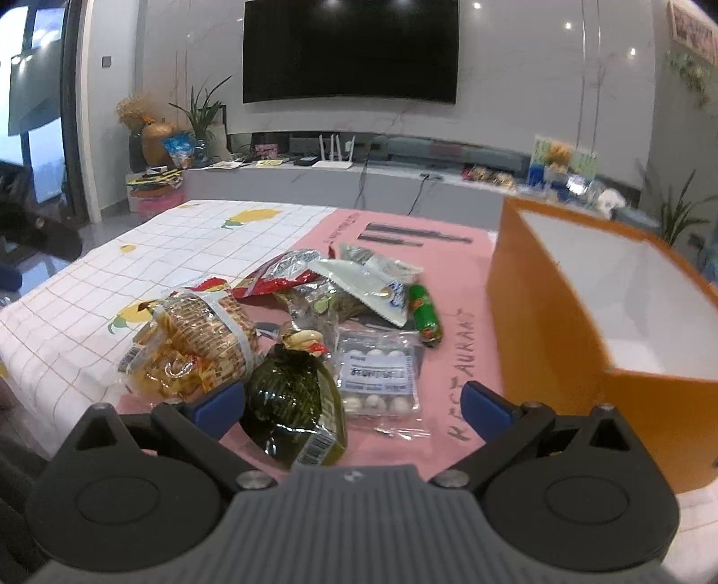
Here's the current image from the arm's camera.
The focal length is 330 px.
worktop position in the image ... (x=188, y=238)
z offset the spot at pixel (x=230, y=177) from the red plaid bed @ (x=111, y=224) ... Can't see any red plaid bed
sensor-to-wall-mounted television distance ... 133.8 cm
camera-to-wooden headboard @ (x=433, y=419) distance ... Can't see any wooden headboard
the spot at pixel (x=590, y=62) depth ... 107.3 cm
distance to the spot at pixel (x=351, y=31) minus distance to the dark green packet @ (x=291, y=400) ... 107.5 cm
the empty orange box depth ... 13.8 cm
spatial distance the spot at pixel (x=256, y=265) to the spot at pixel (x=590, y=131) ... 182.9 cm
